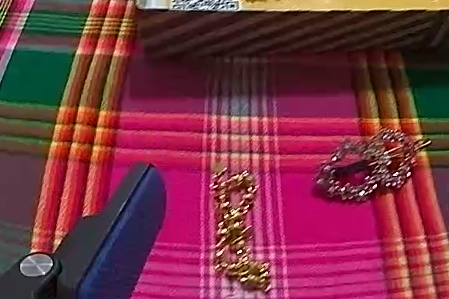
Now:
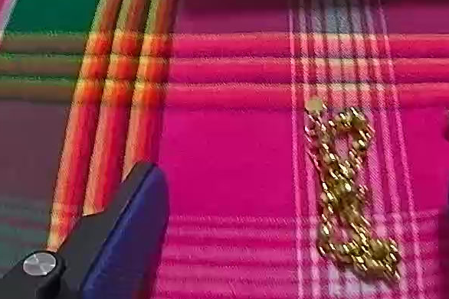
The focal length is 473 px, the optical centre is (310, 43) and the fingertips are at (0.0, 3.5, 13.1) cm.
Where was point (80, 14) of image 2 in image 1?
[52, 91]
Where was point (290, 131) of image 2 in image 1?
[199, 184]
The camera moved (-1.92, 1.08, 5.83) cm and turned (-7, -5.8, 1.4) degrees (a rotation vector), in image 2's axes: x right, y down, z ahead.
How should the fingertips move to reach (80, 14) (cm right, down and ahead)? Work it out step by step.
Same point in image 1: (52, 91)
Lens distortion: too large to triangulate
Estimated depth ≈ 15.5 cm
Right of the camera ≈ -8.2 cm
Down from the camera ≈ -1.0 cm
Offset = (right, down, depth) - fingertips = (-8.2, -1.0, 15.5) - (0.0, 3.5, 13.1) = (-8.2, -4.5, 2.4) cm
Between the fingers? no
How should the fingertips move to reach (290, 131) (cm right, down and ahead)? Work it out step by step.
Same point in image 1: (199, 184)
Lens distortion: too large to triangulate
Estimated depth ≈ 13.5 cm
Right of the camera = (x - centre x) * depth / focal length = (290 - 310) * 13.5 / 473 = -0.6 cm
Down from the camera = (y - centre y) * depth / focal length = (131 - 43) * 13.5 / 473 = 2.5 cm
Offset = (right, down, depth) - fingertips = (-0.6, 2.5, 13.5) - (0.0, 3.5, 13.1) = (-0.6, -1.0, 0.4) cm
Between the fingers? maybe
